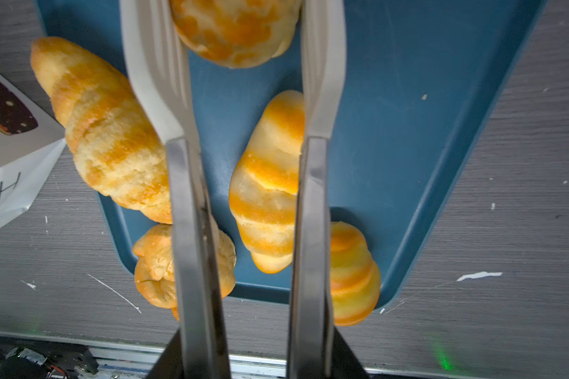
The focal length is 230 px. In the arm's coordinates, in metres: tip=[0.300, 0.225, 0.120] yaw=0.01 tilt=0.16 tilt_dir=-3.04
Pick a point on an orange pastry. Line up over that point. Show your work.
Orange pastry: pixel (264, 179)
Spot straight below the gripper: (270, 217)
Gap right in the picture: about -0.005 m
Gap up in the picture: about 0.023 m
Picture right, in the arm's axes = (cos(yaw), sin(yaw)) = (cos(0.01), sin(0.01)) = (1.000, 0.010)
Picture up, in the arm's axes = (-sin(yaw), cos(yaw)) = (-0.010, 1.000)
Move = gap right * picture right + gap up * picture up = -0.005 * (1.000, 0.010) + 0.023 * (-0.010, 1.000) = (-0.005, 0.023) m
New position = tip + move = (0.300, 0.225) + (-0.005, 0.023) = (0.295, 0.248) m
Distance to move = sqrt((-0.005)^2 + 0.023^2) = 0.024 m
Lined up to begin with (within 0.02 m)? 0.024 >= 0.02, so no
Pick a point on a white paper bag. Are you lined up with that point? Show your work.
White paper bag: pixel (1, 140)
Spot straight below the gripper: (270, 217)
Gap right in the picture: about -0.177 m
Gap up in the picture: about 0.040 m
Picture right, in the arm's axes = (cos(yaw), sin(yaw)) = (cos(0.01), sin(0.01)) = (1.000, 0.010)
Picture up, in the arm's axes = (-sin(yaw), cos(yaw)) = (-0.010, 1.000)
Move = gap right * picture right + gap up * picture up = -0.177 * (1.000, 0.010) + 0.040 * (-0.010, 1.000) = (-0.177, 0.038) m
New position = tip + move = (0.300, 0.225) + (-0.177, 0.038) = (0.123, 0.263) m
Distance to move = sqrt((-0.177)^2 + 0.038^2) = 0.181 m
Lined up (within 0.02 m)? 0.181 >= 0.02, so no
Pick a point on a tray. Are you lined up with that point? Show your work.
Tray: pixel (440, 27)
Spot straight below the gripper: (270, 217)
Gap right in the picture: about 0.087 m
Gap up in the picture: about 0.099 m
Picture right, in the arm's axes = (cos(yaw), sin(yaw)) = (cos(0.01), sin(0.01)) = (1.000, 0.010)
Picture up, in the arm's axes = (-sin(yaw), cos(yaw)) = (-0.010, 1.000)
Move = gap right * picture right + gap up * picture up = 0.087 * (1.000, 0.010) + 0.099 * (-0.010, 1.000) = (0.086, 0.100) m
New position = tip + move = (0.300, 0.225) + (0.086, 0.100) = (0.386, 0.325) m
Distance to move = sqrt(0.086^2 + 0.100^2) = 0.132 m
Lined up (within 0.02 m)? 0.132 >= 0.02, so no
